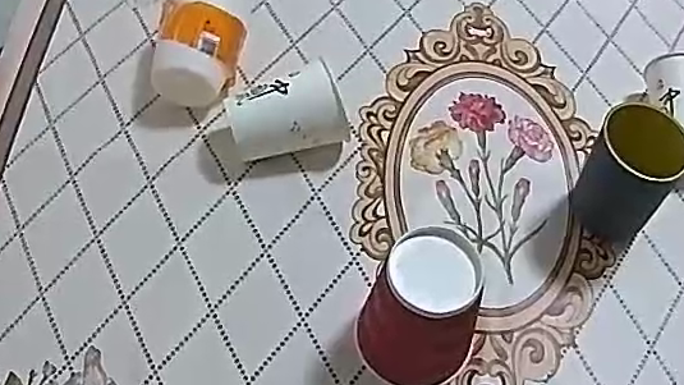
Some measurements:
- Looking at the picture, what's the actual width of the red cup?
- 7.3 centimetres or so.
